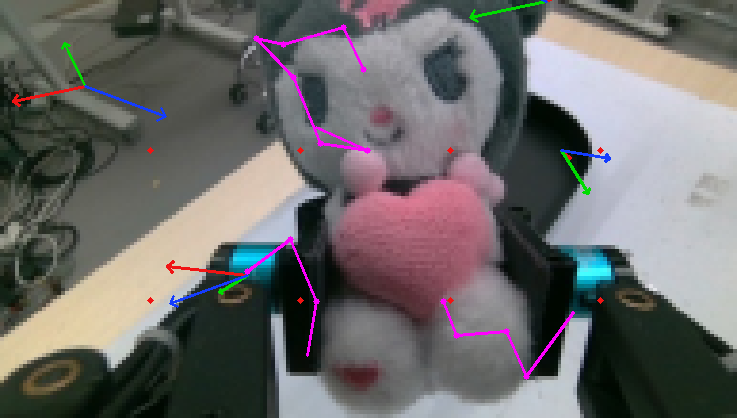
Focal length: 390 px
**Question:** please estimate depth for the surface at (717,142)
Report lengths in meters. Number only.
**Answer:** 0.39

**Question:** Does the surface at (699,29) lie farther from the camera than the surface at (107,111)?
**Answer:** Yep.

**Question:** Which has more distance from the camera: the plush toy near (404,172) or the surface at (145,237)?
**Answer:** surface at (145,237)

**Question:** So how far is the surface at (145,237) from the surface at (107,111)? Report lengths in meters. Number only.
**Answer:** 1.30

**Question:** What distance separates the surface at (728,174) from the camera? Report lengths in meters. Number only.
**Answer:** 0.37

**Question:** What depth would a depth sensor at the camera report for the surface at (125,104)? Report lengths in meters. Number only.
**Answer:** 1.52

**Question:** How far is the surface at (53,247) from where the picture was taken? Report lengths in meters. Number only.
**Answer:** 1.12

